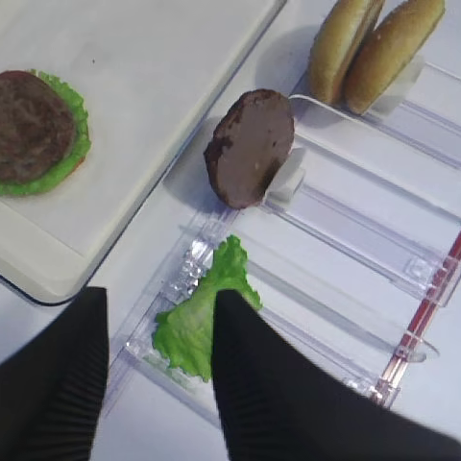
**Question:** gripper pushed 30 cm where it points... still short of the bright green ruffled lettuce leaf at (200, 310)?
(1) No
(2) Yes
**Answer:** 1

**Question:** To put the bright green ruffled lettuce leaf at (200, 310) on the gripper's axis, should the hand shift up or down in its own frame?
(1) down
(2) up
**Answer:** 1

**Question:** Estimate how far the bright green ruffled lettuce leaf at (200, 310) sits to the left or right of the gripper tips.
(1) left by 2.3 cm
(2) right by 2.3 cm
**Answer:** 2

